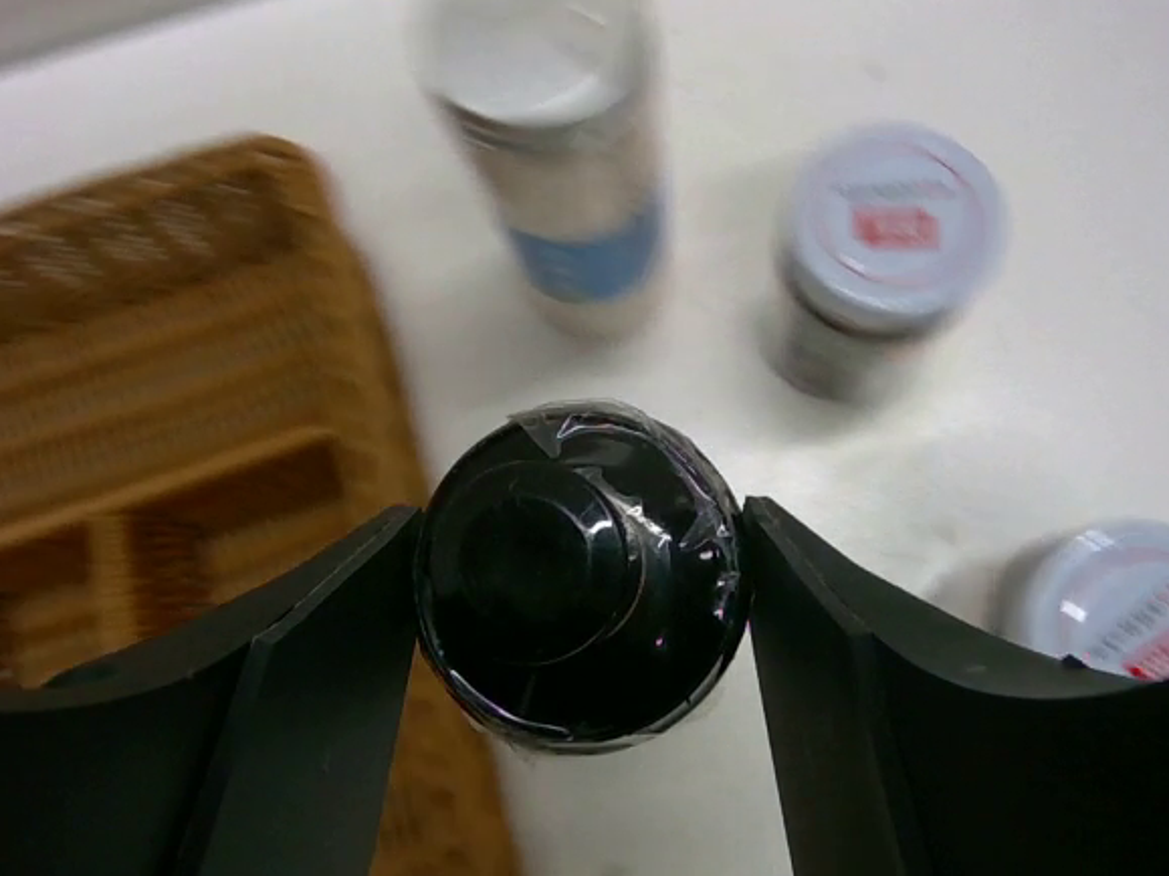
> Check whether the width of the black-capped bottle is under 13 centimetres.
Yes
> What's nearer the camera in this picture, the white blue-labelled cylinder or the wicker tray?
white blue-labelled cylinder
